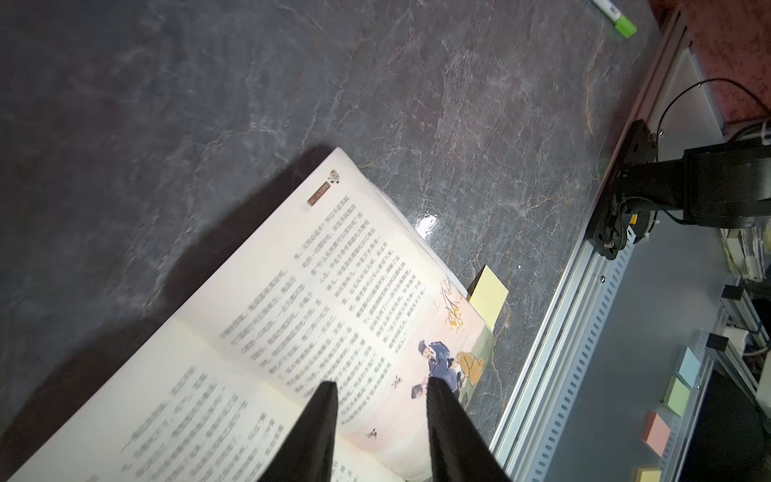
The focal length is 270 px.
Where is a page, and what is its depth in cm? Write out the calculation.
Pixel: (325, 302)
Endpoints: (294, 401), (433, 259)
Size in pixels = √((433 − 294)² + (401 − 259)²) = 199 px
Physical size ≈ 16.2 cm
Depth = focal length × physical size / size in pixels = 270 × 16.2 / 199 = 22.0 cm
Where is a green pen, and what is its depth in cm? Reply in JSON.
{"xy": [622, 24], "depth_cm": 37.3}
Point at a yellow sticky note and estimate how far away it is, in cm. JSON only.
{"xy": [488, 297], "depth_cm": 31.0}
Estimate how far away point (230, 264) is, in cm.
17.7
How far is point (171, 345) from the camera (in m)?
0.175
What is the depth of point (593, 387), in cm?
40.6
